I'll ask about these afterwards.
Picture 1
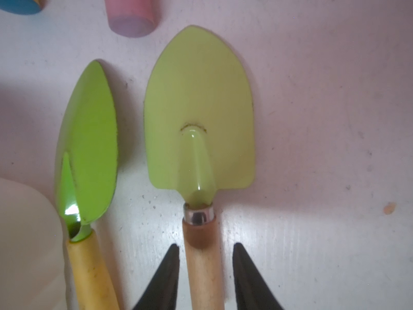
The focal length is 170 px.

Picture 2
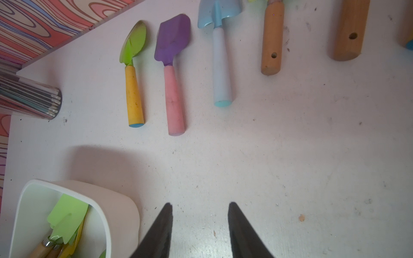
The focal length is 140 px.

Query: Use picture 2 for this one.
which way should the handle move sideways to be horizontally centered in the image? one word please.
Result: Left.
